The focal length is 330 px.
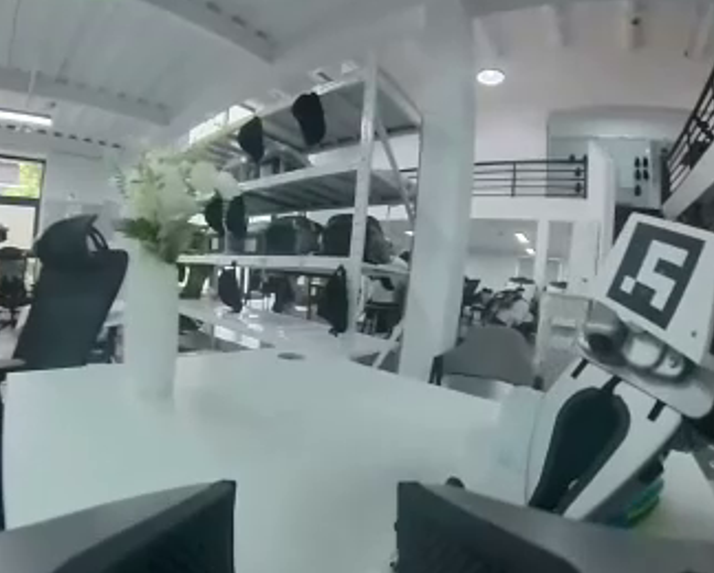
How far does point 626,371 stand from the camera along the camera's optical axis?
17.1 centimetres

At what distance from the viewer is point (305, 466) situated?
10.75 inches

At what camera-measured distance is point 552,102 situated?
5534mm

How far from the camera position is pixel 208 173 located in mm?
366

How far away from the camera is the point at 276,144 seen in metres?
1.783

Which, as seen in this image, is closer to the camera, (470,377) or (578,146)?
(470,377)

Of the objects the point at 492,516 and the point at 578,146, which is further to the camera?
the point at 578,146

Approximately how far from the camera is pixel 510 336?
163.9 centimetres

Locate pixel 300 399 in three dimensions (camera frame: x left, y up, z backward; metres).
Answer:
(0.077, -0.159, -0.442)

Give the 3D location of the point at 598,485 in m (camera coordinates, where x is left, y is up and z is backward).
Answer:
(-0.140, -0.107, -0.149)

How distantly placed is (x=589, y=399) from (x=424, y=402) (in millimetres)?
324

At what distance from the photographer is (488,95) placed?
6092 mm

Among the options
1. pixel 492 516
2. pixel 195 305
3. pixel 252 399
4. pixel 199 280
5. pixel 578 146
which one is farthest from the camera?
pixel 578 146

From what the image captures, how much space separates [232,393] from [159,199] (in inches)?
10.73

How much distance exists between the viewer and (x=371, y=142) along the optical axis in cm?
135.8

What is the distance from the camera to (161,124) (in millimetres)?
3396

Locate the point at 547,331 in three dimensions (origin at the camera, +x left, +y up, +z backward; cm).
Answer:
(-199.5, -43.3, -326.7)

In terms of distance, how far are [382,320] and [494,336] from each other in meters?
2.221

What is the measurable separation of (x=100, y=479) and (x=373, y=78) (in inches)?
62.34

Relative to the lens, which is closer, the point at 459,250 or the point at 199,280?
the point at 459,250

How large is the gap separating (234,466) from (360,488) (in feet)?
0.368

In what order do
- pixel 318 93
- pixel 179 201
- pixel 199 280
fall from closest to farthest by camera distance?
1. pixel 179 201
2. pixel 318 93
3. pixel 199 280

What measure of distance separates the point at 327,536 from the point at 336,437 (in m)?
0.156
